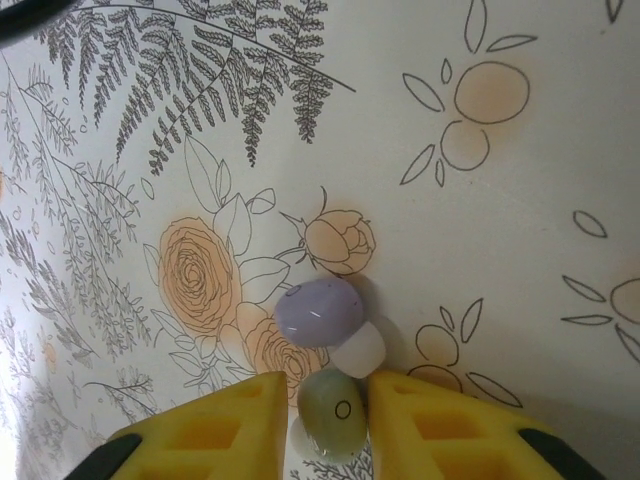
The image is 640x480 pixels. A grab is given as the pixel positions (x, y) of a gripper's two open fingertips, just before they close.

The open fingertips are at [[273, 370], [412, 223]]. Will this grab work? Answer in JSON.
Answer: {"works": true}

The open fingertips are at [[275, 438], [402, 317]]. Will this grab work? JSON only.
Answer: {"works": false, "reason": "slips"}

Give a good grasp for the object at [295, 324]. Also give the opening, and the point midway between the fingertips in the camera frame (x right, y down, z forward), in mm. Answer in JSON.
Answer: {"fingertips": [[289, 236], [391, 410]], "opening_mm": 47, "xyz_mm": [4, 19, 93]}

